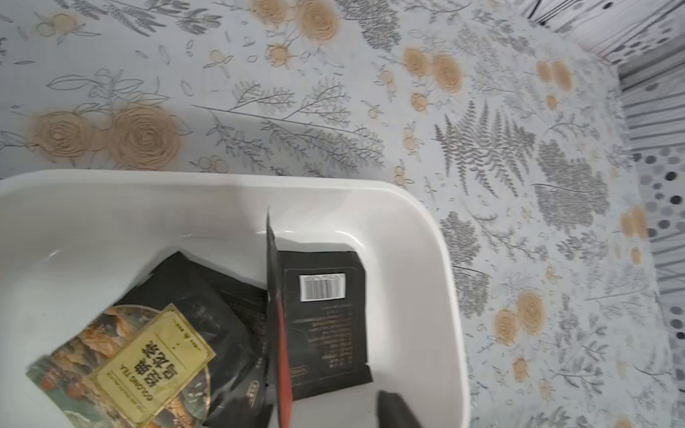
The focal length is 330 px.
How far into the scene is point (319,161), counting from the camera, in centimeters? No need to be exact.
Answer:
Approx. 25 centimeters.
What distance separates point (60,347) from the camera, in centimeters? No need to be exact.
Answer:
Approx. 15 centimeters.
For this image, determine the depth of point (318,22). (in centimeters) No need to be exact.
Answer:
Approx. 28 centimeters.
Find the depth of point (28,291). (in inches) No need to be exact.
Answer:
Approx. 6 inches.
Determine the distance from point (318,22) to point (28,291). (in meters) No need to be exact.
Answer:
Approx. 0.27 meters.
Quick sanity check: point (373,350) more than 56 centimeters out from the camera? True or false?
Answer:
False.
